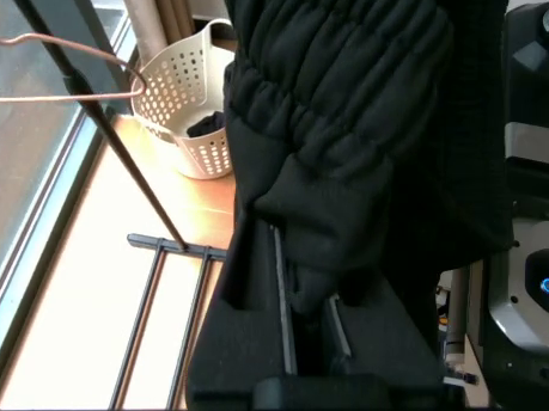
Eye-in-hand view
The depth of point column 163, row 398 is 1154 millimeters.
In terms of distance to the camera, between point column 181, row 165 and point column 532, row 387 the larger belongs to point column 181, row 165.
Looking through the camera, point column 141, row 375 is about 1184 millimeters away.
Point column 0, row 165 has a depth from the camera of 1109 millimeters.
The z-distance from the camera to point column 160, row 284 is 1300 millimeters.
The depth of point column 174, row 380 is 1161 millimeters.
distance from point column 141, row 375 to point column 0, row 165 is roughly 765 millimeters
